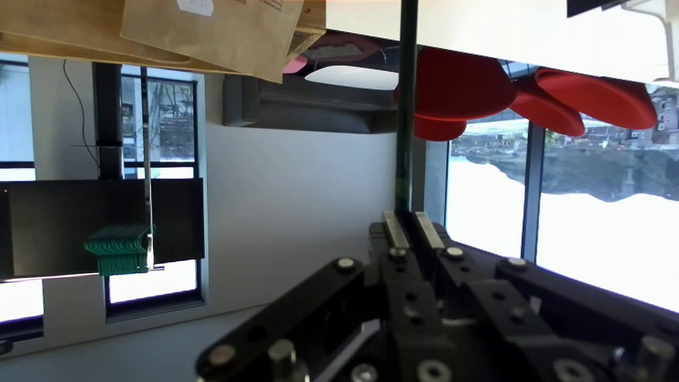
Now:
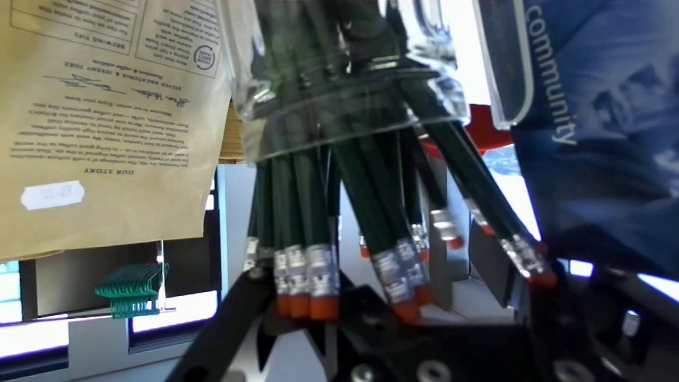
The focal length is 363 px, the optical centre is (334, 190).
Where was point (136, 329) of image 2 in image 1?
[112, 300]
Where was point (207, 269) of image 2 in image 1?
[189, 237]
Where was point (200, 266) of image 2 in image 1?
[182, 235]
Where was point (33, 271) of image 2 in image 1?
[8, 234]
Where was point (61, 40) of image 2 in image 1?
out of view
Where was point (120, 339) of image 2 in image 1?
[97, 309]
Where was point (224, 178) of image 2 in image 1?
[205, 150]
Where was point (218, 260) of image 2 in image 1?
[201, 229]
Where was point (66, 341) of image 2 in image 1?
[40, 310]
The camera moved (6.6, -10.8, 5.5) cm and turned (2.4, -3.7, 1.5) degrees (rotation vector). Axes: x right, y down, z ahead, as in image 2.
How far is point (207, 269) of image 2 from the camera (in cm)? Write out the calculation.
In image 1: (189, 237)
Lens distortion: small
With the camera's turn undone = (189, 237) rotated by (-2.4, 3.7, -1.5) degrees = (216, 255)
Disparity in y = 255 - 269 = -14 px
Pixels from centre = 255 - 190 = 65 px
Depth = (focal length · move down - pixels from centre · move ahead) / disparity = (363 · (-10.8) - 65 · 5.5) / (-14) = (-3920.4 - 357.5) / (-14) = -4277.9 / (-14) = 305.6 cm
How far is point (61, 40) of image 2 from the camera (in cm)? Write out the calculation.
In image 1: out of view, so can't triangulate
Depth ≈ 15.5 cm
